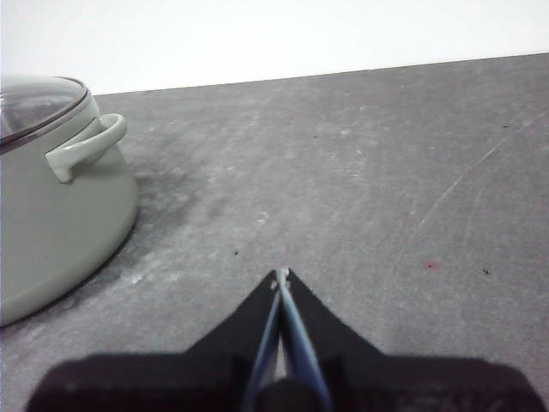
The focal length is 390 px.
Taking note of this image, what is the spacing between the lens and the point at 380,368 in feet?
0.18

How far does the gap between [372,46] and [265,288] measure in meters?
0.69

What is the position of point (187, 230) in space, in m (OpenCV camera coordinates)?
(-0.093, 0.025, 0.383)

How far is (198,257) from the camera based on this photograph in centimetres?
34.5

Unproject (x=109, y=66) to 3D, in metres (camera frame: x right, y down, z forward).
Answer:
(-0.380, -0.306, 0.860)

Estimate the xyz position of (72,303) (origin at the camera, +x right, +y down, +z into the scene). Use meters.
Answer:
(-0.173, 0.081, 0.322)

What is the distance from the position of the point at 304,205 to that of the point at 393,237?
98 millimetres

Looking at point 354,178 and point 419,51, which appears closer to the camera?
point 354,178

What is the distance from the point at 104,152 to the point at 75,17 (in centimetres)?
66.1

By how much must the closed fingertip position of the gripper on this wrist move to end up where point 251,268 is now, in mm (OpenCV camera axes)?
(-24, 27, 187)

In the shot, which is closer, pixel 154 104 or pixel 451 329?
pixel 451 329

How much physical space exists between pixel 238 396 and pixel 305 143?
45.8 cm

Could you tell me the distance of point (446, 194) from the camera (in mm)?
361

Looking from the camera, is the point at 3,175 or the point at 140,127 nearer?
the point at 3,175

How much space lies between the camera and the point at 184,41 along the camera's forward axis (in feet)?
2.58

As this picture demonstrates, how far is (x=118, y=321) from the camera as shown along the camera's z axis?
29.6 centimetres

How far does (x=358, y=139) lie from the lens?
1.606 feet

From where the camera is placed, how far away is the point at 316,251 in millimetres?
324

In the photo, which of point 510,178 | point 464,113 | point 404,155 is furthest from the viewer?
point 464,113

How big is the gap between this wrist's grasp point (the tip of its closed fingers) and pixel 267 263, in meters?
0.19

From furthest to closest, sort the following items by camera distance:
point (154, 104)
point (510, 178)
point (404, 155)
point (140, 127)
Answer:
point (154, 104), point (140, 127), point (404, 155), point (510, 178)

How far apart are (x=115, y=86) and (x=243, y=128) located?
0.47 m

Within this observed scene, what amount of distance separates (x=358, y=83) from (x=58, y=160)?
51.9 cm

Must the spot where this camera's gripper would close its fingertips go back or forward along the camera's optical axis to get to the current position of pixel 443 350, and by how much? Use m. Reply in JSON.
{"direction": "forward", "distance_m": 0.099}

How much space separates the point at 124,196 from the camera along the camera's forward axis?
35.7 cm

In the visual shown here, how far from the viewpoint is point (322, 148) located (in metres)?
0.48

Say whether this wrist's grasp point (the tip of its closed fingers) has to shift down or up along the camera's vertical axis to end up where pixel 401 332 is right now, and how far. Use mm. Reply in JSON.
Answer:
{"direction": "down", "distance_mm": 55}
